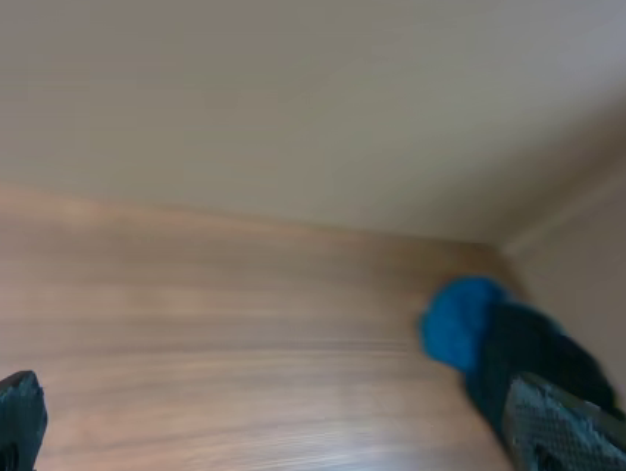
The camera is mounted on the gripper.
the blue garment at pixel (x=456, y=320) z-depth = 842 mm
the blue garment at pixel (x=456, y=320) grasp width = 102 mm
